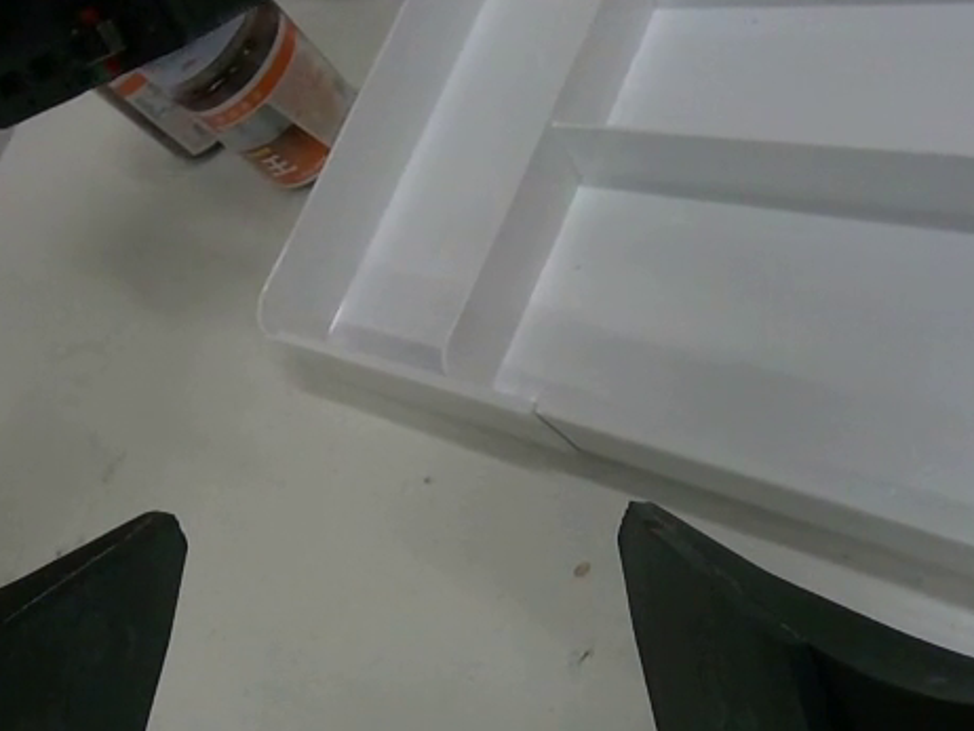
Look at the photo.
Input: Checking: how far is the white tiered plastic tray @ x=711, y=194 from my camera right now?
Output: Roughly 285 mm.
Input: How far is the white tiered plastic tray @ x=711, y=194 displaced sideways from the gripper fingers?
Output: 104 mm to the right.
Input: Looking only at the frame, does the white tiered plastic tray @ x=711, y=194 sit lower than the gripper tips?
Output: No.
